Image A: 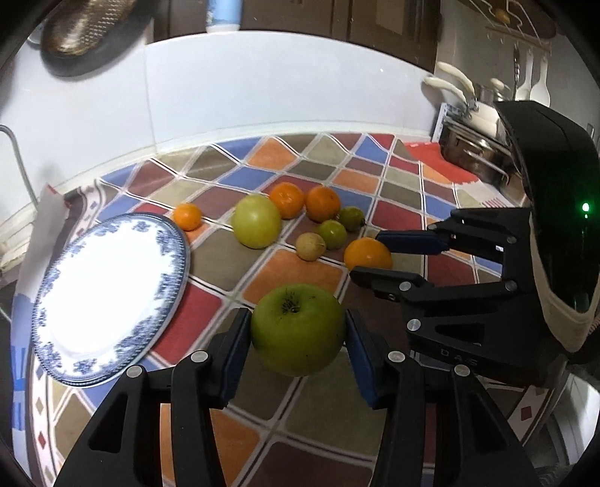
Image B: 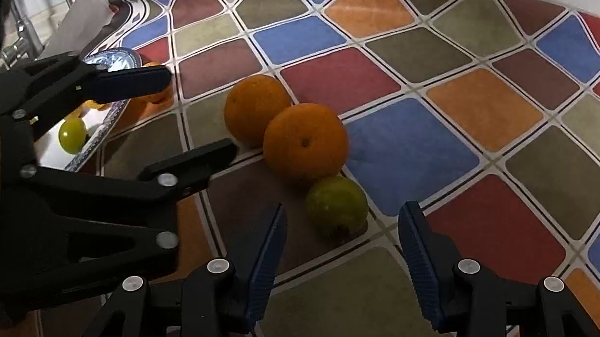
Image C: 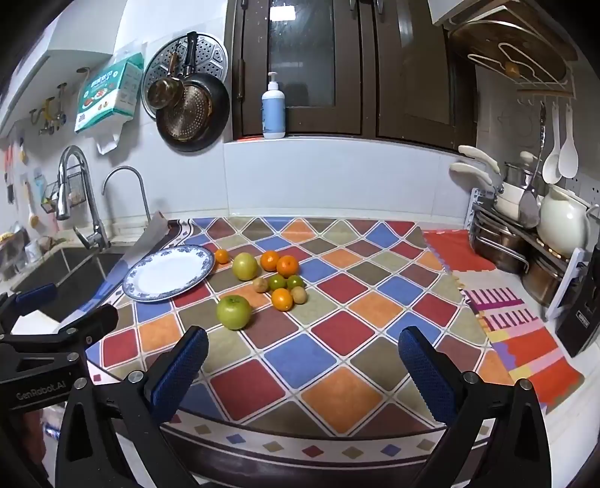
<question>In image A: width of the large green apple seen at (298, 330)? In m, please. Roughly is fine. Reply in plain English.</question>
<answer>0.05 m, roughly.</answer>
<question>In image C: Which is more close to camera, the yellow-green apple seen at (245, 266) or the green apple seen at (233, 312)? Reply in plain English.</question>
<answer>The green apple is closer to the camera.</answer>
